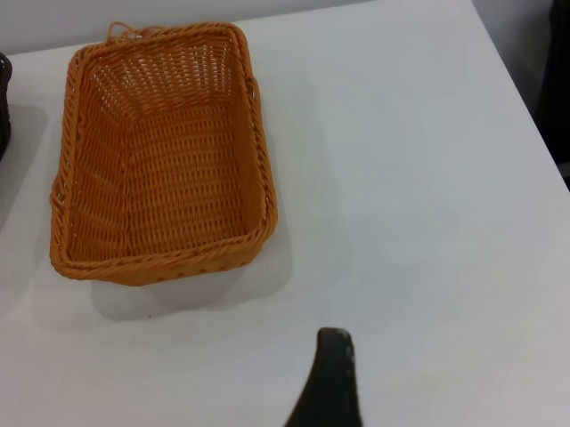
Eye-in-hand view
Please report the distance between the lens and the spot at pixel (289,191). 57.0 cm.
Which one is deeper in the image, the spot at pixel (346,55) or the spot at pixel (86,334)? The spot at pixel (346,55).
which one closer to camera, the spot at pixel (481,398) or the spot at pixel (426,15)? The spot at pixel (481,398).
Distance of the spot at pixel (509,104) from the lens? 61.3 cm.
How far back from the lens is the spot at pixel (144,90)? 63.7 cm.
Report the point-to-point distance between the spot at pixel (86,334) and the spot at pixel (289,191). 24.1 cm.
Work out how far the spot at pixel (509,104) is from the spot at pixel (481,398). 33.4 cm.
